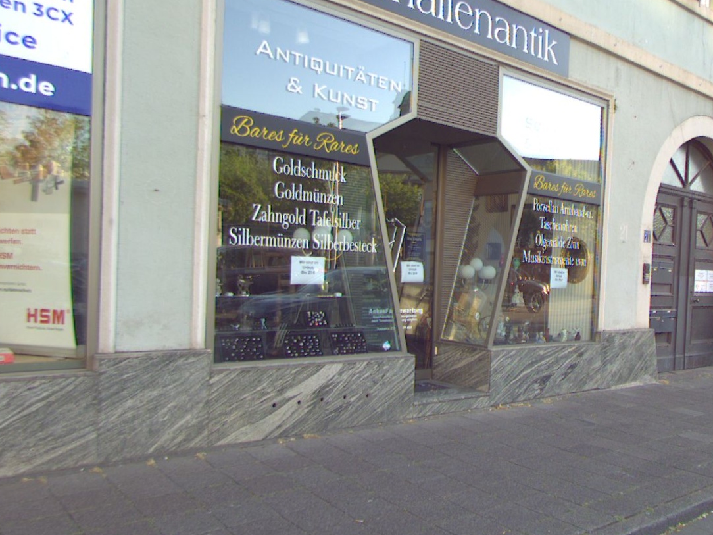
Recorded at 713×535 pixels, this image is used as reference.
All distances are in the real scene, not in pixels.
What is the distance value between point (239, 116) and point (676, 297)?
671 centimetres

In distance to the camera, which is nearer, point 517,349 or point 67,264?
point 67,264

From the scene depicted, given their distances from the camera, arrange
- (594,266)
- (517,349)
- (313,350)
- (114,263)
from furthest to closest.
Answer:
(594,266)
(517,349)
(313,350)
(114,263)

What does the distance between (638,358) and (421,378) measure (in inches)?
114

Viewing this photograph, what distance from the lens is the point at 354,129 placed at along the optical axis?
17.5ft

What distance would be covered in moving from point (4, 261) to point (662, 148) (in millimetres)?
7200

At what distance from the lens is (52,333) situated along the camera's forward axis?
14.8 feet

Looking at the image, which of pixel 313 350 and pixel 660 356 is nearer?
pixel 313 350

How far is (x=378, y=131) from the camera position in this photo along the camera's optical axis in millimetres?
5519

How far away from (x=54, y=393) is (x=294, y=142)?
7.58 feet

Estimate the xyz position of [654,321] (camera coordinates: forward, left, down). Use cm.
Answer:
(829, -400, 69)

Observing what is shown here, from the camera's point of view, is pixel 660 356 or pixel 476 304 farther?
pixel 660 356

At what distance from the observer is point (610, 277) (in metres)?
7.39

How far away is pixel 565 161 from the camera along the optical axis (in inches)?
308

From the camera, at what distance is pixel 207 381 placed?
185 inches

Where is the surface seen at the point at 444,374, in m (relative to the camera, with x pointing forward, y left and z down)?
(6.83, -0.95, 1.09)

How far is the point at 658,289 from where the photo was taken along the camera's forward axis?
27.7 feet

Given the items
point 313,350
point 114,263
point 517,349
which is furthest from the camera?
point 517,349

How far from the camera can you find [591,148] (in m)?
7.51

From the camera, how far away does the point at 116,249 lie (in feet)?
14.5

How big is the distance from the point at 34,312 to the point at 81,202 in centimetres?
80

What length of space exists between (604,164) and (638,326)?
6.53 ft

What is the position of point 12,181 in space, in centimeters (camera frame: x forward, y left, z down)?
(448, 214, -51)
